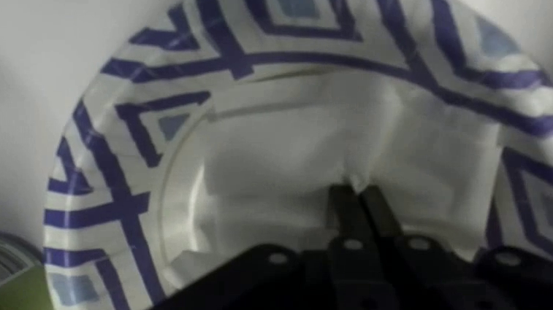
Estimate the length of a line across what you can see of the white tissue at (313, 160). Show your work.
Real size: about 9.0 cm
Edges: (204, 165), (499, 154)
Apparent size = sqrt((499 - 204)^2 + (165 - 154)^2) = 295 px
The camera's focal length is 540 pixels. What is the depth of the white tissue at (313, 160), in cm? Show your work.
Distance from the camera = focal length * real size / apparent size = 540 * 9.0 / 295 = 16.5 cm
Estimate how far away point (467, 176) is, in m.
0.162
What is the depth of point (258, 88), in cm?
17.2
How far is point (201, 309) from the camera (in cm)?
10.2
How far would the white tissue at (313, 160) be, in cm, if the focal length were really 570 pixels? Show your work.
Distance from the camera = focal length * real size / apparent size = 570 * 9.0 / 295 = 17.4 cm
